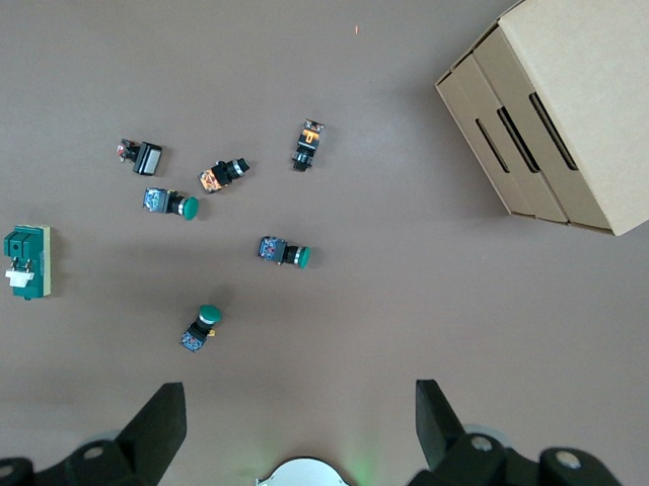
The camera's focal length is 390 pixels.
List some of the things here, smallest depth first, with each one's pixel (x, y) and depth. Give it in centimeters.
1. cardboard drawer box: [552, 102], 37.0 cm
2. small black electronic component: [308, 140], 59.3 cm
3. small black electronic component: [146, 156], 61.1 cm
4. small black electronic component: [214, 179], 61.4 cm
5. small black electronic component: [156, 199], 62.0 cm
6. small black electronic component: [275, 249], 62.7 cm
7. green plastic device: [28, 274], 63.5 cm
8. small black electronic component: [194, 338], 65.8 cm

